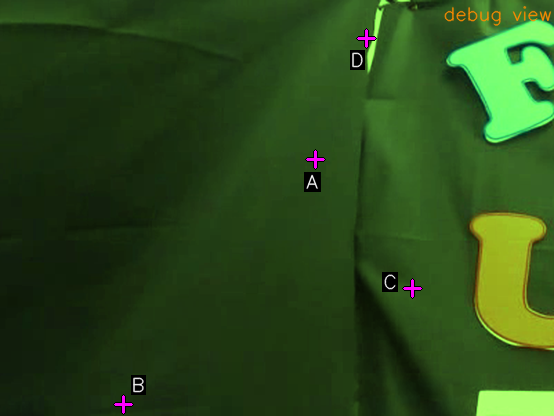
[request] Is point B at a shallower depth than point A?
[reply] Yep
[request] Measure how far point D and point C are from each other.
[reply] 68.0 centimetres
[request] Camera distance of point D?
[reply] 99.8 centimetres
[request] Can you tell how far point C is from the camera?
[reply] 86.1 centimetres
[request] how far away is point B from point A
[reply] 59.8 centimetres
